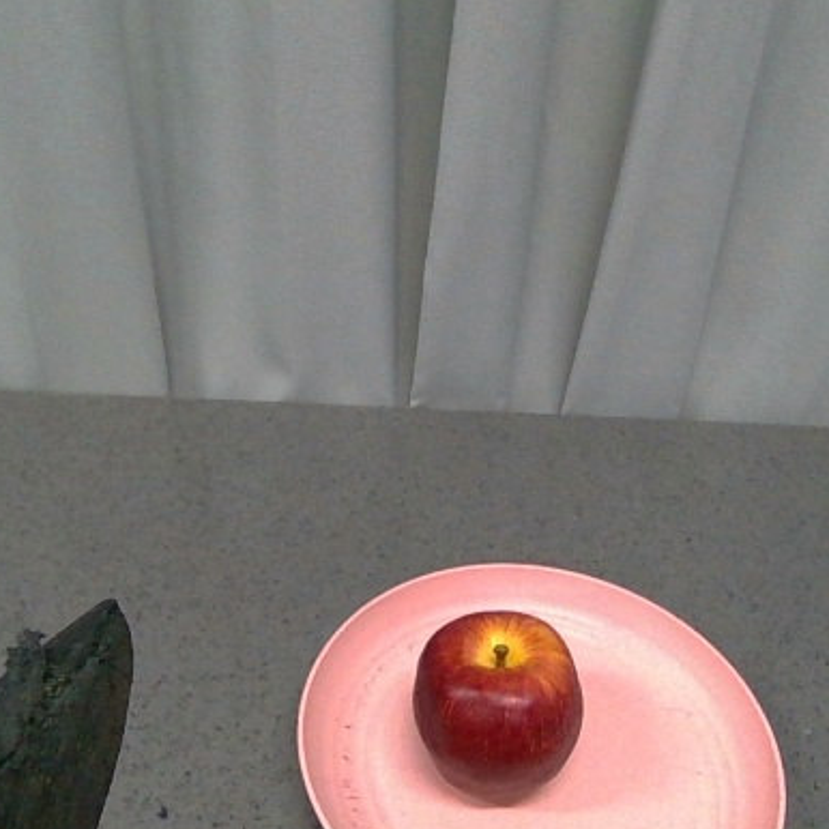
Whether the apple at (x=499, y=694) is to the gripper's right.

yes

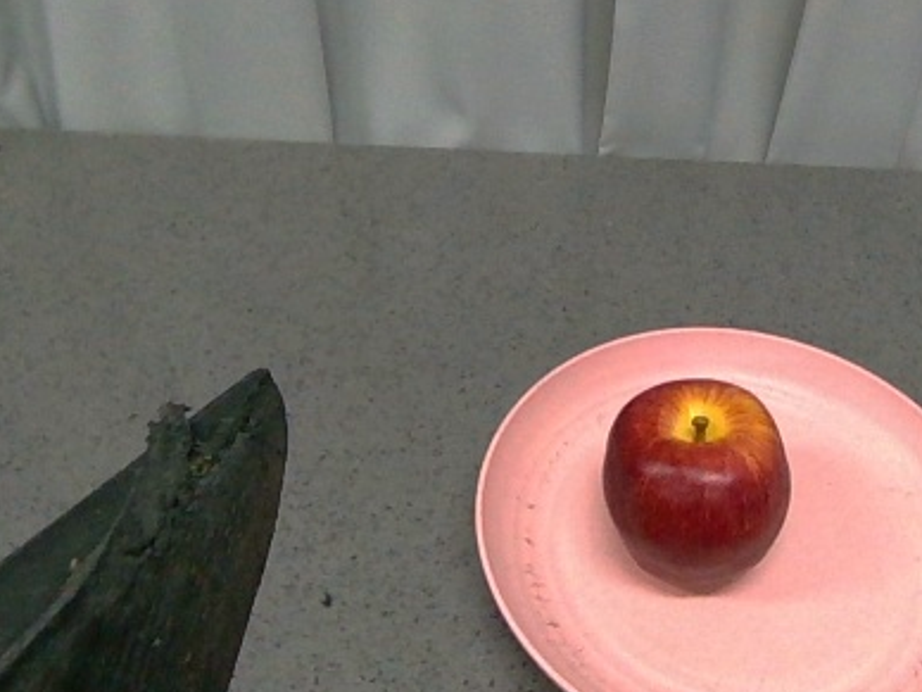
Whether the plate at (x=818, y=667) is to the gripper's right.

yes

